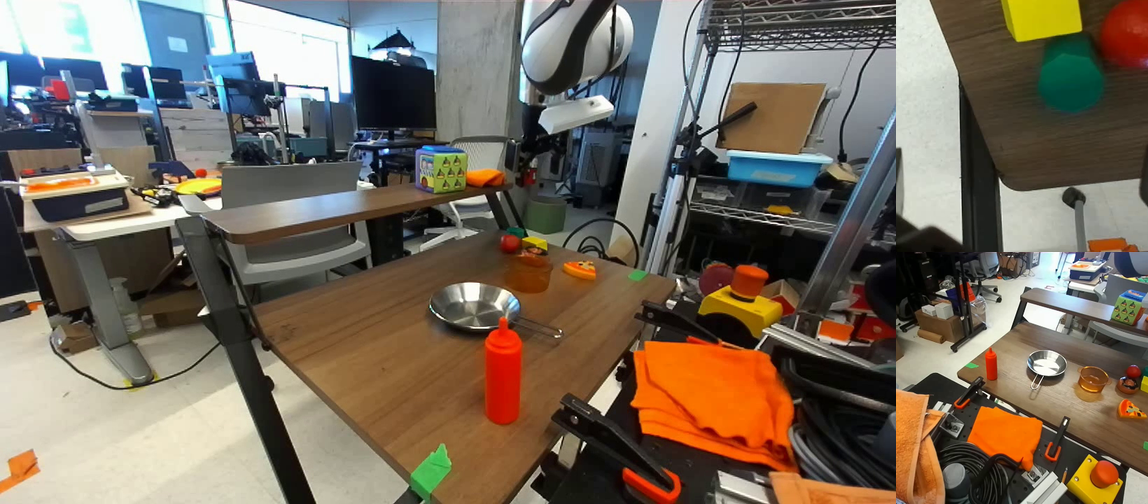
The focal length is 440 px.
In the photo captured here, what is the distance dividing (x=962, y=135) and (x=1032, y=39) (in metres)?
0.107

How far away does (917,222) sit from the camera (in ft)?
4.617

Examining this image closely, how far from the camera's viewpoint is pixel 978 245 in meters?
0.313

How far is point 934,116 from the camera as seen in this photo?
1.181 meters

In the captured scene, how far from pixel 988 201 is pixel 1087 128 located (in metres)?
0.095

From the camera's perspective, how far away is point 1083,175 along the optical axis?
0.362 meters

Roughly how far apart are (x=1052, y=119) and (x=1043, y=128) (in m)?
0.011

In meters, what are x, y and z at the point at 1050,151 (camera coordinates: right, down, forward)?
(0.021, 0.020, 0.352)

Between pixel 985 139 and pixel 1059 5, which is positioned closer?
pixel 1059 5

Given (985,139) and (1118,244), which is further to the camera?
(1118,244)

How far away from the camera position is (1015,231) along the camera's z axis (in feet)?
4.546

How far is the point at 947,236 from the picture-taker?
0.311ft

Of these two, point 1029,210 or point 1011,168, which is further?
point 1029,210

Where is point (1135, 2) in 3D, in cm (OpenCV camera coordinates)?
(6.1, -6.9, 25.8)

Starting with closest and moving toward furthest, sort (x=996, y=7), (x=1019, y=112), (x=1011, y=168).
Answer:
(x=996, y=7), (x=1019, y=112), (x=1011, y=168)

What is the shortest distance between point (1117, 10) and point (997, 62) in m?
0.089

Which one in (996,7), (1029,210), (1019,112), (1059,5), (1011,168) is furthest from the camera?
(1029,210)

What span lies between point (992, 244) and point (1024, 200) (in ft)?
3.182

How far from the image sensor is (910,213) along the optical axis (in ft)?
4.555

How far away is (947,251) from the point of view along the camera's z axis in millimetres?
89

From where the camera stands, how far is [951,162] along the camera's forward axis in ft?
4.133

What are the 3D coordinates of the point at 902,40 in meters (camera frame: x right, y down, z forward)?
(-0.299, -0.215, 1.067)

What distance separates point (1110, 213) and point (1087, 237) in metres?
0.115
